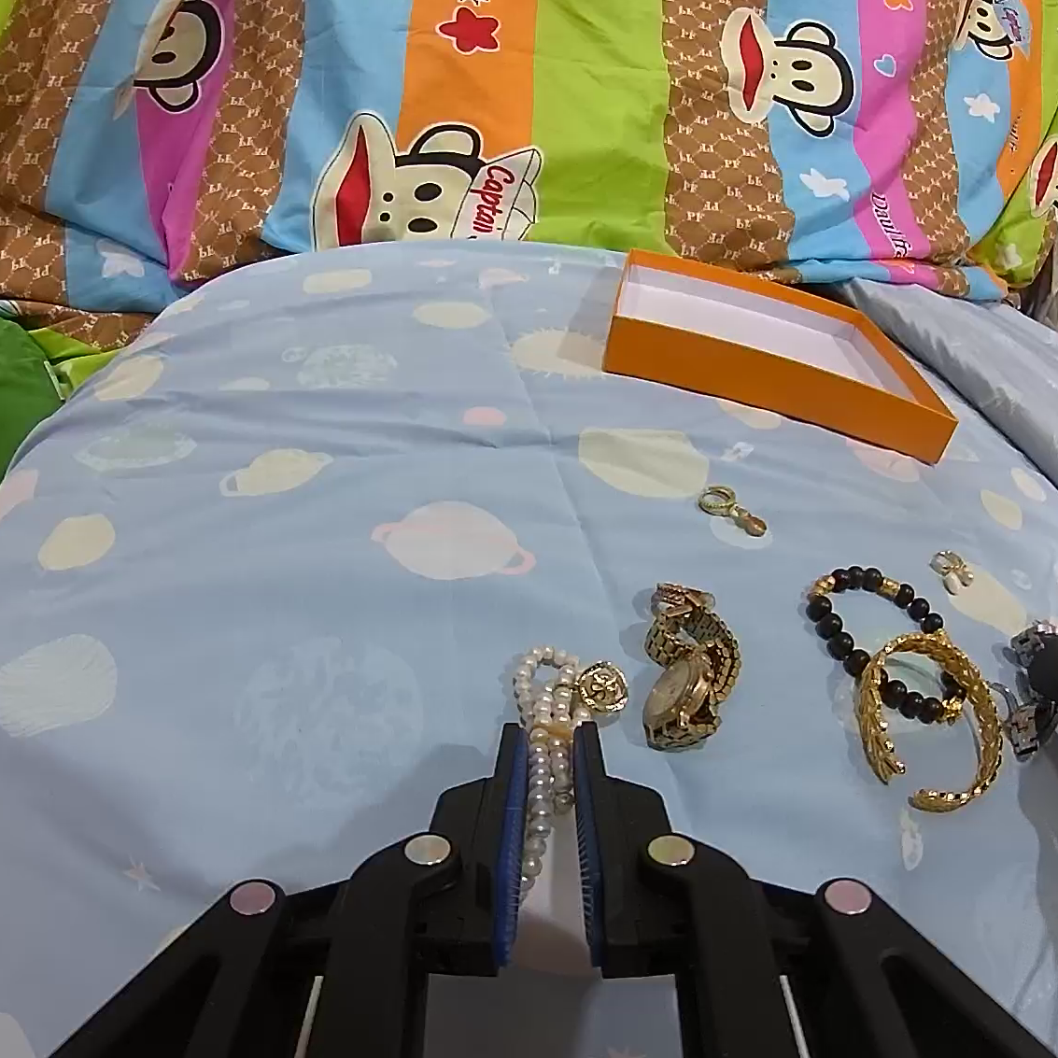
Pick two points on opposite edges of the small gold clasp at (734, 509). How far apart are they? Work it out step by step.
True size ≈ 2.9 cm
Opposite edges: (702, 492), (767, 526)
Size in the image = sqrt((767 - 702)^2 + (526 - 492)^2) = 73 px
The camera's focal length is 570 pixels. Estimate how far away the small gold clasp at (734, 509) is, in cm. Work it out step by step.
Depth = focal length * true size / size in the image = 570 * 2.9 / 73 = 22.6 cm
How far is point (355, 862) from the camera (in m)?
0.11
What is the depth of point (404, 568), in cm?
17.5
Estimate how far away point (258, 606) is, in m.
0.16
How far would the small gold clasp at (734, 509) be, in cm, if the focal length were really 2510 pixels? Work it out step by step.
Depth = focal length * true size / size in the image = 2510 * 2.9 / 73 = 99.7 cm
